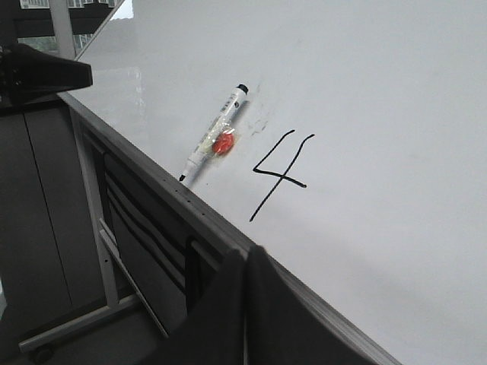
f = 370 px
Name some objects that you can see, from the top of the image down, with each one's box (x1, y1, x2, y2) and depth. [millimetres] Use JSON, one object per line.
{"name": "white marker pen", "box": [179, 84, 248, 182], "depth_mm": 424}
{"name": "red candy", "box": [212, 132, 234, 155], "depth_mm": 416}

